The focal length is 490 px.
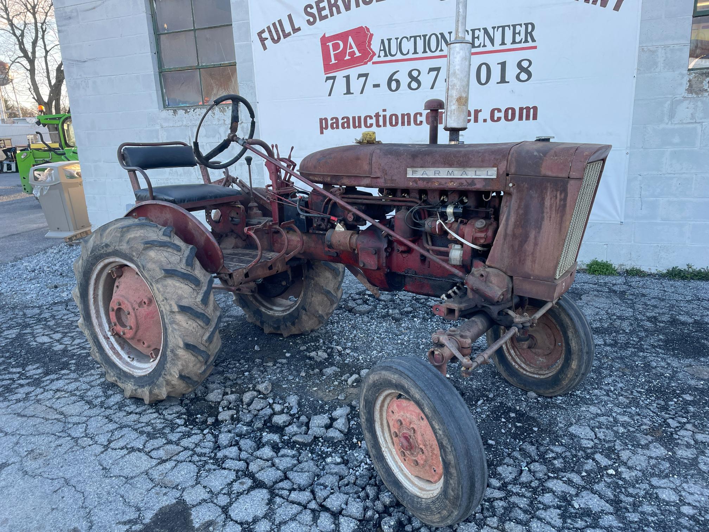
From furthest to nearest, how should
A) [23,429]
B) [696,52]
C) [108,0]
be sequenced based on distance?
[108,0], [696,52], [23,429]

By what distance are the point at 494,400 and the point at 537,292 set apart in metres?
0.82

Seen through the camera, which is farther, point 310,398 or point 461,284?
point 310,398

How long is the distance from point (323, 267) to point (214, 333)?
1019 mm

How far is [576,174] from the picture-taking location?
75.9 inches

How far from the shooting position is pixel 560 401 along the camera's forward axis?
266cm

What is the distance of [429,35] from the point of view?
4711mm

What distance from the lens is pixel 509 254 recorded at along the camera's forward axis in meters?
2.13

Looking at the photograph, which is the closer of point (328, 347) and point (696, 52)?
point (328, 347)

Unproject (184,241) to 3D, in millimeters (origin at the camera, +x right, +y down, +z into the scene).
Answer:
(-972, -141, 2812)

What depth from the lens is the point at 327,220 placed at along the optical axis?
2.87 meters

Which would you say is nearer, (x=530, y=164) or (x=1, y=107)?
(x=530, y=164)

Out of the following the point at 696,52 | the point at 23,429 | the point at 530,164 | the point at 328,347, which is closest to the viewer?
the point at 530,164

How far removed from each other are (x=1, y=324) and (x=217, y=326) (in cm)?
256

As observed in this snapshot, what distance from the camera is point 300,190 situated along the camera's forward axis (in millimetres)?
2949

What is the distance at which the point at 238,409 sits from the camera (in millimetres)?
2666

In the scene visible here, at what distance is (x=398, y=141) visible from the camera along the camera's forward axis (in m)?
5.05

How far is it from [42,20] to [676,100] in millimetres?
23760

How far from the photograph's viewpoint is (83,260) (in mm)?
2852

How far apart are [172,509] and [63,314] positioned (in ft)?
9.42

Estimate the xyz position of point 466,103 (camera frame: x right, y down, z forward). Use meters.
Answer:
(0.53, -0.76, 2.32)

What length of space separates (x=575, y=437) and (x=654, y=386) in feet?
2.53

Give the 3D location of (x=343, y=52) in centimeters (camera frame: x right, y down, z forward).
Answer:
(-12, -219, 507)
